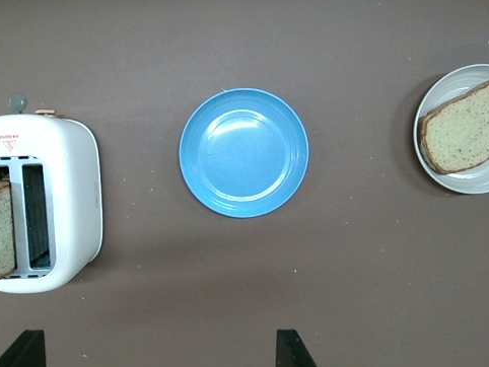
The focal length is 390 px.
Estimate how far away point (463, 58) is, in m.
0.610
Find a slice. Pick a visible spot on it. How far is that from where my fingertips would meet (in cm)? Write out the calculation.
Where the fingertips would meet: at (162, 338), depth ≈ 16.4 cm
Slice: at (464, 132), depth ≈ 60.2 cm
Ahead = object depth - fingertip depth = 60.2 - 16.4 = 43.8 cm
Right of the fingertips ≈ 43.9 cm
Down from the fingertips ≈ -15.2 cm
Straight-line distance = √(ahead² + right² + down²) = √(43.8² + 43.9² + (-15.2)²) = 63.8 cm
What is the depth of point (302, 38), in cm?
60.9
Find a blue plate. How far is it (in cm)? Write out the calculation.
Position in the image: (242, 145)
Edge pixels: (198, 199), (289, 108)
Size in pixels = √((289 - 198)² + (199 - 108)²) = 129 px
True size ≈ 19.6 cm
Distance from the camera = focal length × true size / size in pixels = 390 × 19.6 / 129 = 59.3 cm
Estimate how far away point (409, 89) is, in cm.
61.6
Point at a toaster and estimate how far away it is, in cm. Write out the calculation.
Position in the image: (45, 150)
Edge pixels: (29, 114), (39, 291)
Size in pixels = √((39 - 29)² + (291 - 114)²) = 177 px
True size ≈ 21.7 cm
Distance from the camera = focal length × true size / size in pixels = 390 × 21.7 / 177 = 47.8 cm
